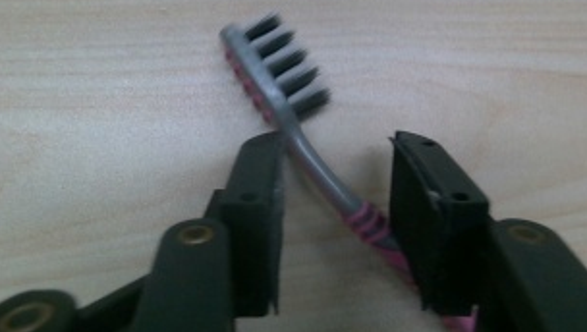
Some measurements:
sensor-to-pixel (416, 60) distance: 0.119m
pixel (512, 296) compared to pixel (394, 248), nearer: Pixel (512, 296)
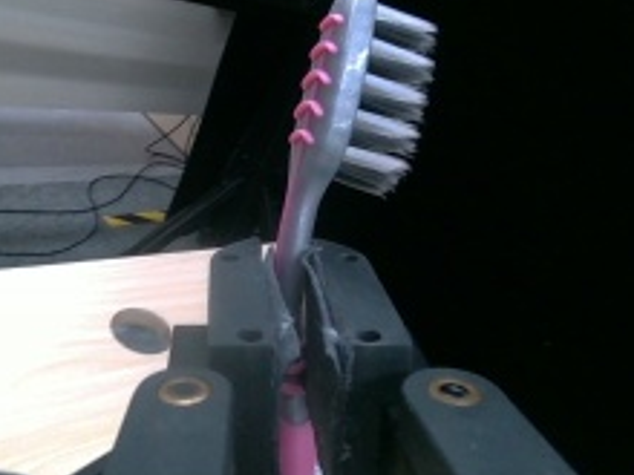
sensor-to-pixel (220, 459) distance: 0.060m
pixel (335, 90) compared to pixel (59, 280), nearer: Pixel (335, 90)
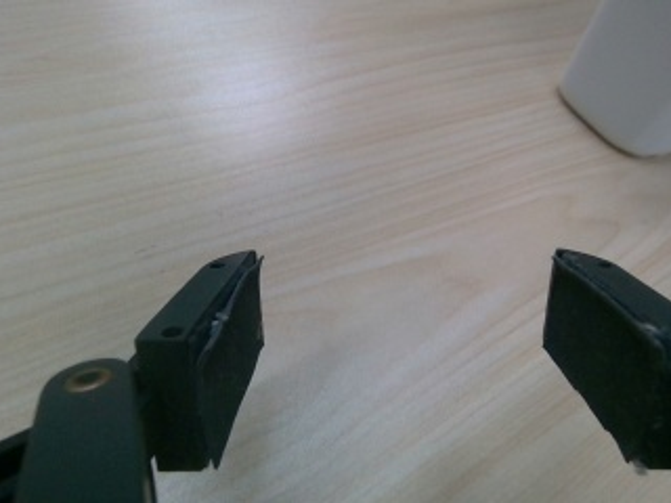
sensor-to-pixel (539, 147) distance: 0.216m
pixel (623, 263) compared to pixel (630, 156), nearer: Pixel (623, 263)
